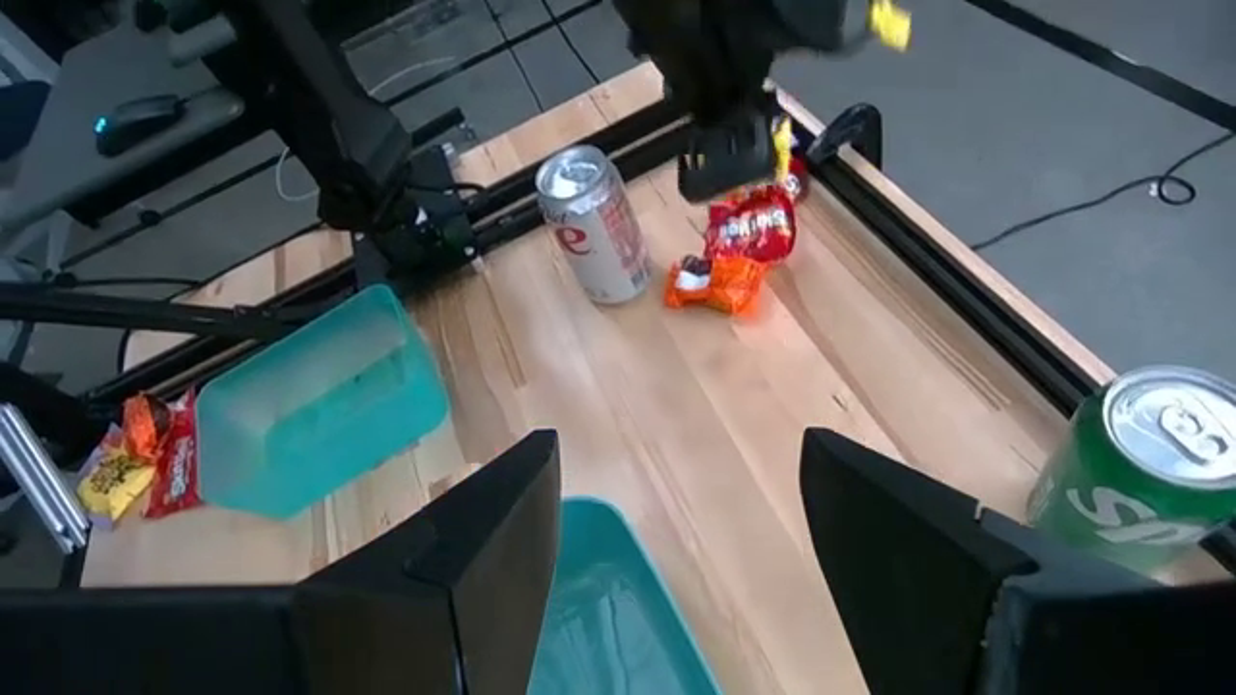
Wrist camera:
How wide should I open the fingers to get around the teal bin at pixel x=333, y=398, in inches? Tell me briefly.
Probably around 7.7 inches.
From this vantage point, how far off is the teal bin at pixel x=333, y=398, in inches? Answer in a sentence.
I'd estimate 22.4 inches.
